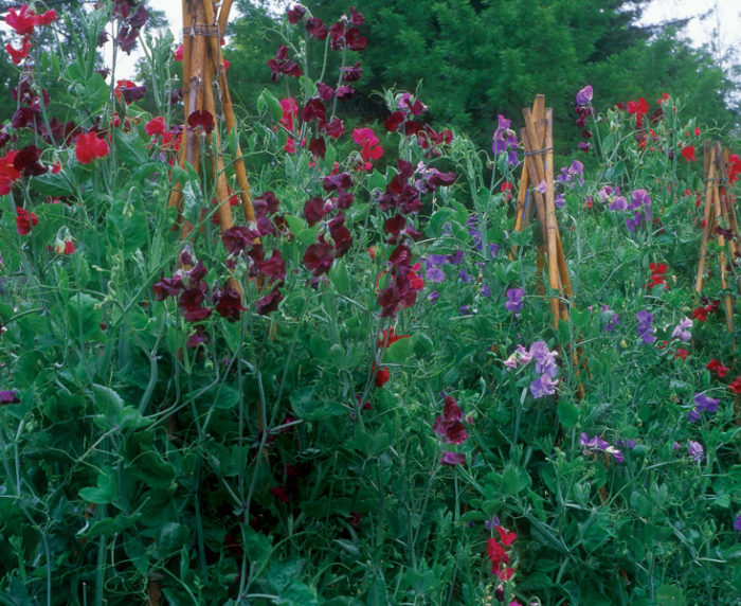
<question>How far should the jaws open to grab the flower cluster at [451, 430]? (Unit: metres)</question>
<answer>0.04</answer>
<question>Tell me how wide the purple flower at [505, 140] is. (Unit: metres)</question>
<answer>0.04</answer>
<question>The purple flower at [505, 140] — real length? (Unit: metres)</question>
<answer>0.08</answer>
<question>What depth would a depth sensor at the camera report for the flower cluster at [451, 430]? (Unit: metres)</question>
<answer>1.50</answer>
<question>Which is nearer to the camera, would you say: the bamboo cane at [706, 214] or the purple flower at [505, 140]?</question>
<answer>purple flower</answer>
